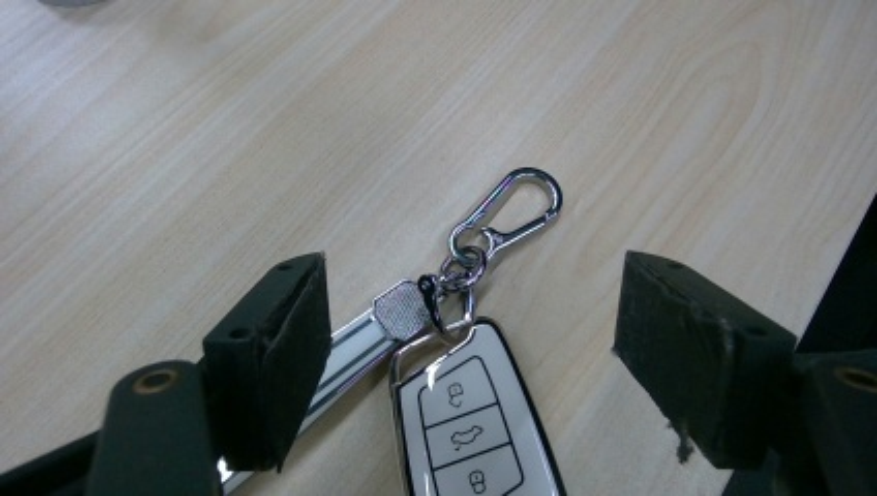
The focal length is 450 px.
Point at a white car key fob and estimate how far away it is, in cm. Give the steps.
Pixel: (472, 441)
Edges: (399, 446), (531, 402)
Size in pixels = sqrt((531 - 399)**2 + (446 - 402)**2) = 139 px
True size ~ 3.7 cm
Depth = focal length * true size / size in pixels = 450 * 3.7 / 139 = 12.0 cm
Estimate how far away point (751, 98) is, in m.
0.170
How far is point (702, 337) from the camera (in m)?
0.070
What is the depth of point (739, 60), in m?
0.176
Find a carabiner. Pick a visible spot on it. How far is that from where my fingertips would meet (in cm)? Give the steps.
Where the fingertips would meet: at (476, 278), depth ~ 11.4 cm
Carabiner: at (501, 240), depth ~ 14.7 cm
Ahead = object depth - fingertip depth = 14.7 - 11.4 = 3.3 cm
Right of the fingertips ~ 1.1 cm
Down from the fingertips ~ -1.0 cm
Distance = sqrt(ahead**2 + right**2 + down**2) = sqrt(3.3**2 + 1.1**2 + (-1.0)**2) = 3.6 cm
